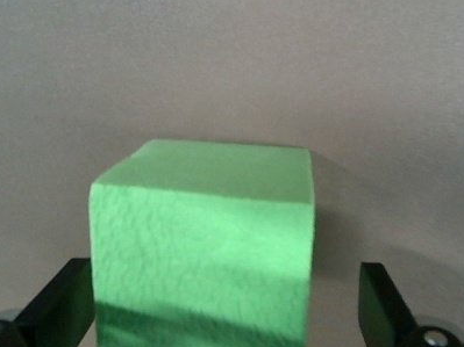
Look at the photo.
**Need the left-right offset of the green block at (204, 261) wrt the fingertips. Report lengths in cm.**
Left by 0.3 cm

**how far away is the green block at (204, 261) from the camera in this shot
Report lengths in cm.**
11.5 cm

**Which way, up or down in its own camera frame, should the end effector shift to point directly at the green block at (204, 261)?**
Up

